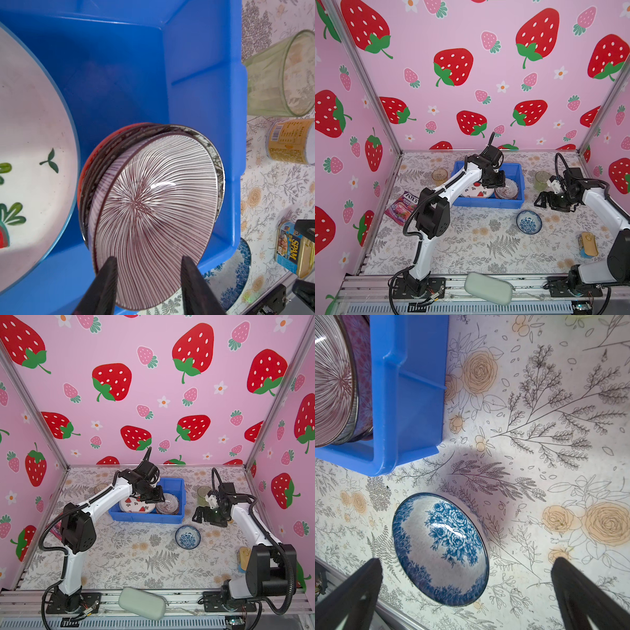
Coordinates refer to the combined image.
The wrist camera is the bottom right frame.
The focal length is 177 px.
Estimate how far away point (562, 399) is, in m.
0.157
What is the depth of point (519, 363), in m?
0.167
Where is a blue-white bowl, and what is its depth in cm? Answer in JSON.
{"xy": [441, 546], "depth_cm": 22.9}
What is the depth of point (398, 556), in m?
0.206
